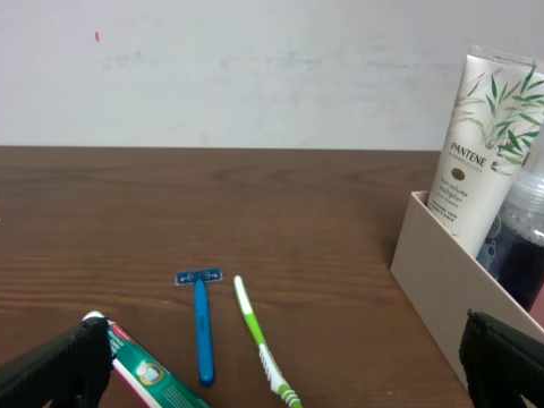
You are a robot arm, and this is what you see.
Question: Horizontal and vertical move so the jaws point at the tube at (511, 84)?
Answer: Depth aside, aligning with the tube at (511, 84) needs a move of 15.0 cm right and 3.9 cm up.

Question: How far are the gripper fingertips from the toothbrush?
Answer: The distance from the fingertips to the toothbrush is 17.6 cm.

Question: How far does the TCP still need to travel forward to reach the level of the tube at (511, 84)?
Answer: The tube at (511, 84) lies ahead of the gripper tips, along the gripper axis, by 17.4 cm.

